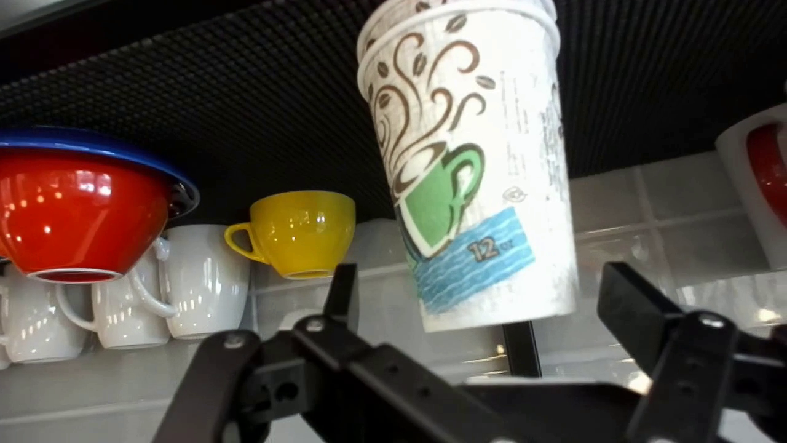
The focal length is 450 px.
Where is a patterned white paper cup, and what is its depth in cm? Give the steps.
Location: (479, 184)
Endpoints: (384, 168), (564, 154)
Apparent size = sqrt((564 - 384)^2 + (168 - 154)^2) = 181 px
Actual size ≈ 6.9 cm
Distance from the camera = focal length * actual size / apparent size = 450 * 6.9 / 181 = 17.2 cm
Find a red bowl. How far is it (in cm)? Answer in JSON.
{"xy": [80, 209], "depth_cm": 23.1}
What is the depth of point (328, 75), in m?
0.214
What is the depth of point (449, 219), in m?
0.161
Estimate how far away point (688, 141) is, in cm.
36.2
